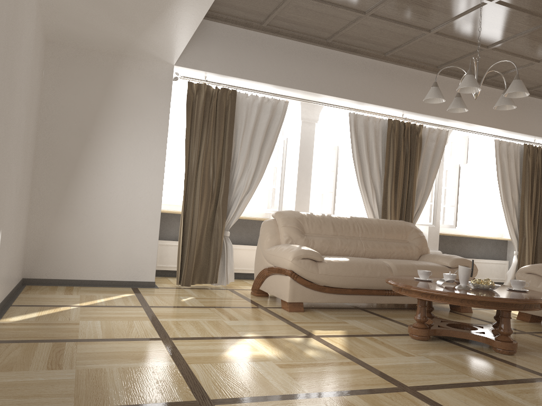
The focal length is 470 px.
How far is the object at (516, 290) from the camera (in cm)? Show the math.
Edges: (507, 289), (529, 290)
Real size ≈ 16.5 cm
Size in pixels = sqrt((529 - 507)^2 + (290 - 289)^2) = 22 px
Distance = focal length * real size / size in pixels = 470 * 16.5 / 22 = 352.5 cm
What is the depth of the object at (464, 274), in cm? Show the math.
Edges: (473, 259), (457, 287)
Real size ≈ 23.0 cm
Size in pixels = sqrt((473 - 457)^2 + (287 - 259)^2) = 32 px
Distance = focal length * real size / size in pixels = 470 * 23.0 / 32 = 337.8 cm
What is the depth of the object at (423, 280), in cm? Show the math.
Edges: (413, 278), (432, 281)
Real size ≈ 15.1 cm
Size in pixels = sqrt((432 - 413)^2 + (281 - 278)^2) = 19 px
Distance = focal length * real size / size in pixels = 470 * 15.1 / 19 = 373.5 cm
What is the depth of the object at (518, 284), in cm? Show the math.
Edges: (510, 282), (528, 285)
Real size ≈ 13.6 cm
Size in pixels = sqrt((528 - 510)^2 + (285 - 282)^2) = 18 px
Distance = focal length * real size / size in pixels = 470 * 13.6 / 18 = 355.1 cm
